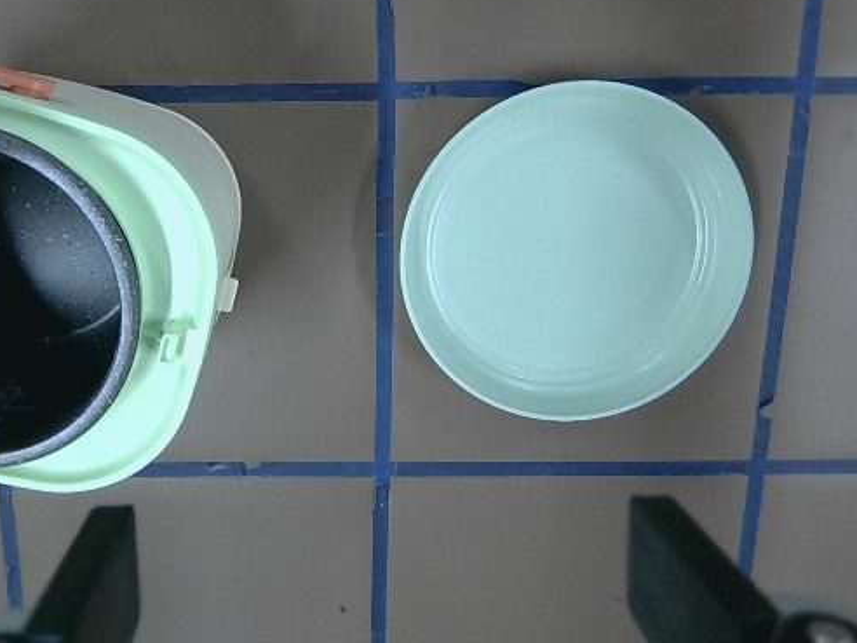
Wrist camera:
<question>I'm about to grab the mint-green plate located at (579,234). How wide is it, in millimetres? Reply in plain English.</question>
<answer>The mint-green plate located at (579,234) is roughly 203 mm across.</answer>
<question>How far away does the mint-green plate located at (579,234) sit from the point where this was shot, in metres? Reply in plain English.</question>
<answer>The mint-green plate located at (579,234) sits 0.477 m from the camera.</answer>
